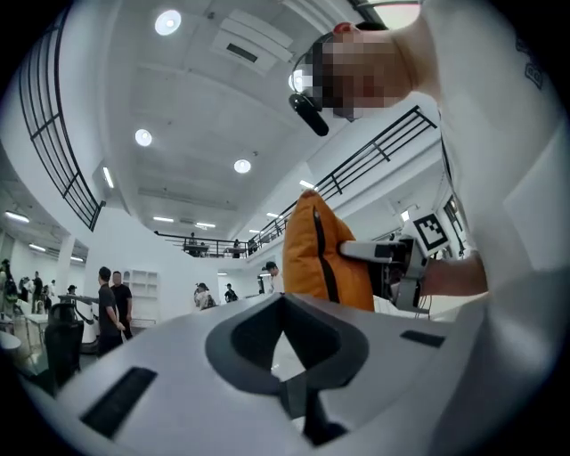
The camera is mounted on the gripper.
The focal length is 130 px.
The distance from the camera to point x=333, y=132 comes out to 3.38 meters.
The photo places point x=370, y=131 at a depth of 2.62 meters.
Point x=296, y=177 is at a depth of 5.90 meters.
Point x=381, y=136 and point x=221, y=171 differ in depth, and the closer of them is point x=381, y=136.
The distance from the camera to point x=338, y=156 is 3.34 meters.
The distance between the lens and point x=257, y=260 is 5.38 meters.
